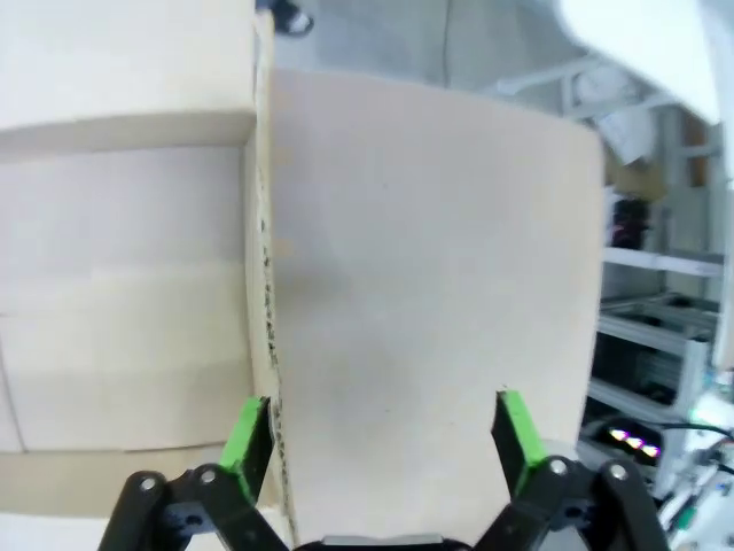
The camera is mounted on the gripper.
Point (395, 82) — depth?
Maybe 33.5 cm.

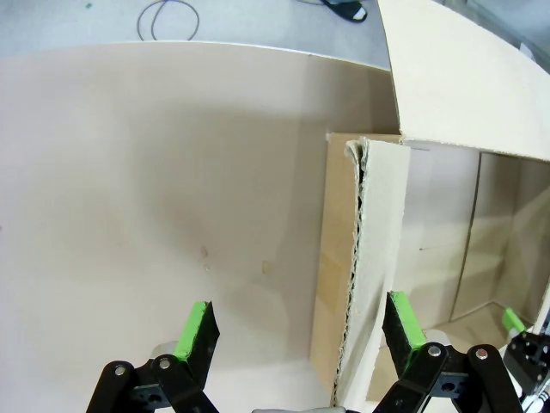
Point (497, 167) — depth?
Maybe 35.2 cm.

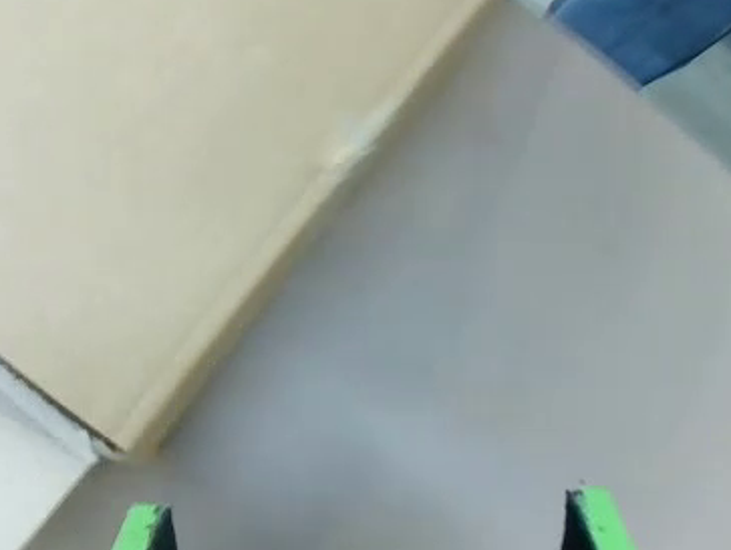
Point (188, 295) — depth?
Maybe 20.3 cm.

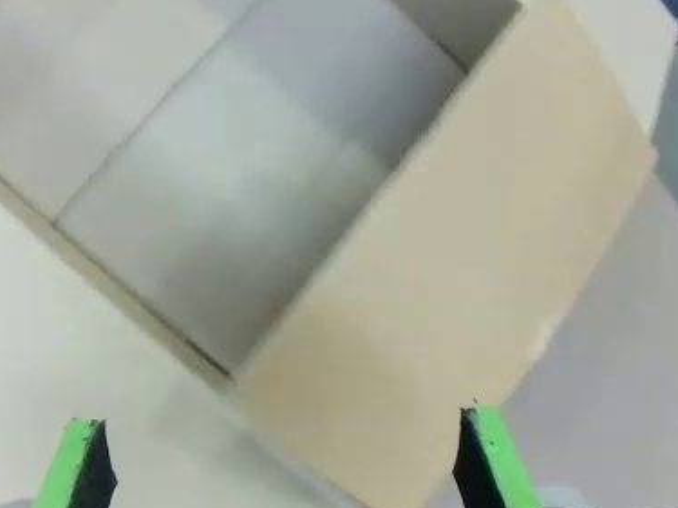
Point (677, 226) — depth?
Maybe 47.0 cm.

